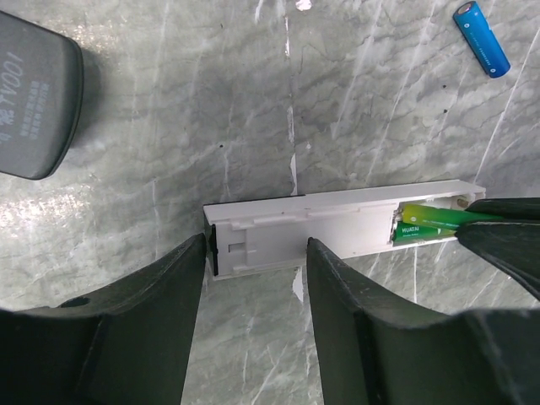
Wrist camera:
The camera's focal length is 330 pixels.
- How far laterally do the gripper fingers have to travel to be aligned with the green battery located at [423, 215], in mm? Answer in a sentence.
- The off-center distance of the green battery located at [423, 215] from the gripper centerline is 82 millimetres right.
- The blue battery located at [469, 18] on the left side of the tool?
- no
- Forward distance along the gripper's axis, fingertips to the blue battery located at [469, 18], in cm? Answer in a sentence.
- To be level with the blue battery located at [469, 18], the gripper must still advance 8.9 centimetres.
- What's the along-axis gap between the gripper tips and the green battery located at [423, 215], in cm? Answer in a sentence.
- The axial distance from the jaws to the green battery located at [423, 215] is 1.9 centimetres.
